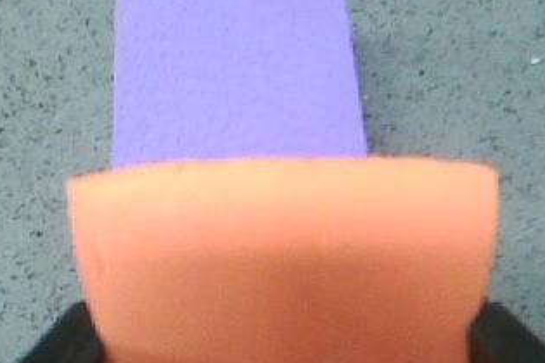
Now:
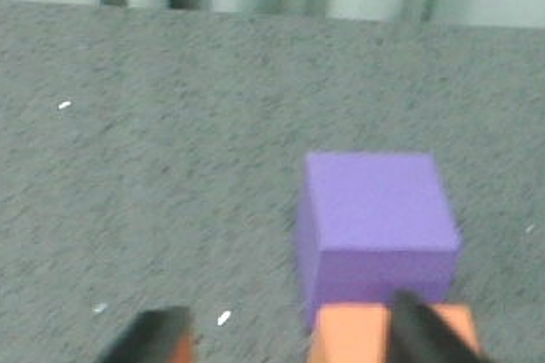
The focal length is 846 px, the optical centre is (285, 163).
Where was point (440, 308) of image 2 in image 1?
hidden
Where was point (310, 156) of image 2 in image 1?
out of view
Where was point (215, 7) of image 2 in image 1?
out of view
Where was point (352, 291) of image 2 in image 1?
hidden
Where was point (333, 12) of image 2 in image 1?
out of view
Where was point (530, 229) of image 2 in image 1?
[534, 60]
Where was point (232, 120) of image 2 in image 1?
out of view
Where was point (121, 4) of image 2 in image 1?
out of view
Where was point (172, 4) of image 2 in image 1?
out of view
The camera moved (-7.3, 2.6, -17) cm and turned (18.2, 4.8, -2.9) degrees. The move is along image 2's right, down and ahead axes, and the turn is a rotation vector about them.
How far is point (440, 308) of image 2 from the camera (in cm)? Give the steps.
Same point in image 1: hidden, so can't triangulate
Depth ≈ 33.2 cm
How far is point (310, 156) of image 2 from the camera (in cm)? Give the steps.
Same point in image 1: out of view, so can't triangulate
Depth ≈ 39.5 cm
